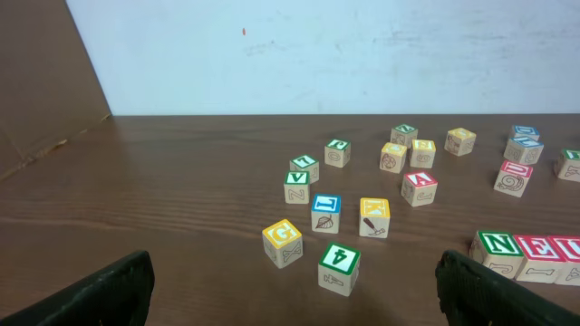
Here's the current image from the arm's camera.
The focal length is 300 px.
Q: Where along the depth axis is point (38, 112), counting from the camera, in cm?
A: 53.7 cm.
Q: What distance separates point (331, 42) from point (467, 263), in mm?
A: 532 mm.
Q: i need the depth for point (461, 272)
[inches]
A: 3.2 in.
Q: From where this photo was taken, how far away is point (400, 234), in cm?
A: 32.0 cm.
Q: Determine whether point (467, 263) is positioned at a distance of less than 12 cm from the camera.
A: Yes.
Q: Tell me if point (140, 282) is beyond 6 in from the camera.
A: No.
